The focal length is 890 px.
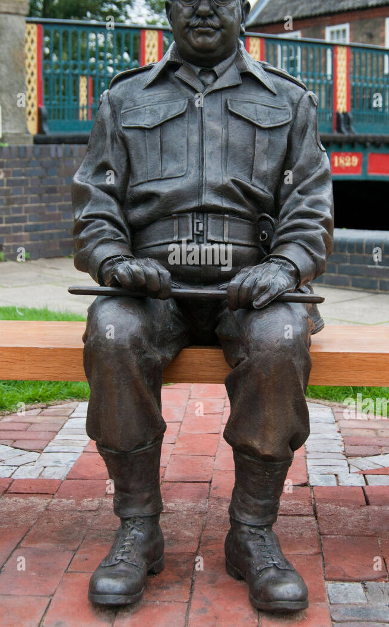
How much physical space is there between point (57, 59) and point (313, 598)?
9.14 meters

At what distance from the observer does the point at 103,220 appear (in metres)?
3.10

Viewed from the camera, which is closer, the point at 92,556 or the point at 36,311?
the point at 92,556

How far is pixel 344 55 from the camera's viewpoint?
1453 cm

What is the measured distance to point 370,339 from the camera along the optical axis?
340cm

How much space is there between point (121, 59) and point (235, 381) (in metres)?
9.27

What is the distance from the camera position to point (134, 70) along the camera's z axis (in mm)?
3380

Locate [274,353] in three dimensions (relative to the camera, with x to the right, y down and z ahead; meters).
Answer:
(0.24, 0.12, 2.68)

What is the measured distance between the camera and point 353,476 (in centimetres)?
386

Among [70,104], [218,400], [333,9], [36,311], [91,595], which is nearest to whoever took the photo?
[91,595]

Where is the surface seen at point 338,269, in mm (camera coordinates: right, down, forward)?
(1359, -414, 8333)

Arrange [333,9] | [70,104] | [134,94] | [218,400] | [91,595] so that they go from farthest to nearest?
[333,9] → [70,104] → [218,400] → [134,94] → [91,595]

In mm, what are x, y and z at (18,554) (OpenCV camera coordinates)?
(-607, 833, 3099)

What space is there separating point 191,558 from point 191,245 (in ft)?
3.55

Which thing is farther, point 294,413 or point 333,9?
point 333,9

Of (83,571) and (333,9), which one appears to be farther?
(333,9)

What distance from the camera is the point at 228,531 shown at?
3176mm

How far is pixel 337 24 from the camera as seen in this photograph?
36505 mm

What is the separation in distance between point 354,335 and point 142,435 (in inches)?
42.9

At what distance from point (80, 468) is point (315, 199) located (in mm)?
1679

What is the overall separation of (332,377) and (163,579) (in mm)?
901

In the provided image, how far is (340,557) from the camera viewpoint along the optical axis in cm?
308

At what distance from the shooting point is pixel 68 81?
10910mm
